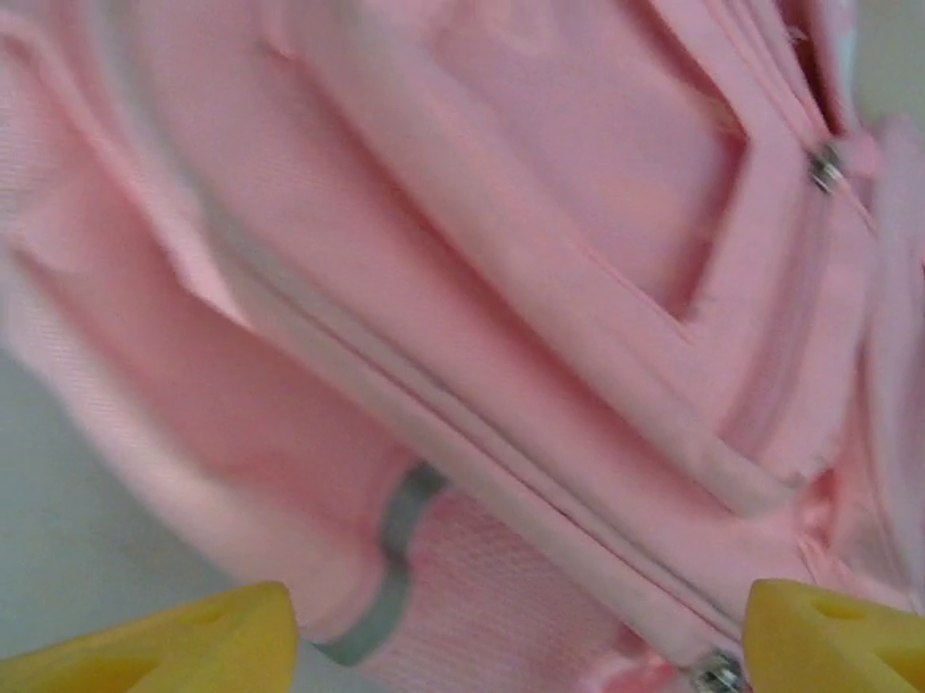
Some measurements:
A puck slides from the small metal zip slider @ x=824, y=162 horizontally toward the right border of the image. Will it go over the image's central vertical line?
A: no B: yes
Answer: A
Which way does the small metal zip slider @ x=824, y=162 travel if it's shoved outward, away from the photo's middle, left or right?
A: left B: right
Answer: B
